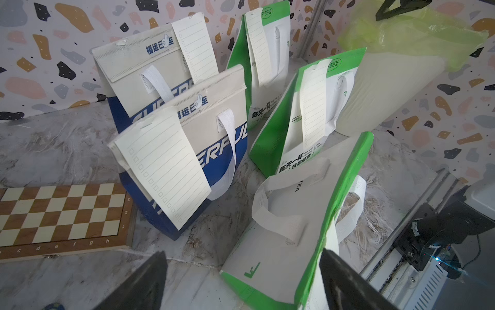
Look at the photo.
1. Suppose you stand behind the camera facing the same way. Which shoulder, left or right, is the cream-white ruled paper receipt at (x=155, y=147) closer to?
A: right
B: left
B
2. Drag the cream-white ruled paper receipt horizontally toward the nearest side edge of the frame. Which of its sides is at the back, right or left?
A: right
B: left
A
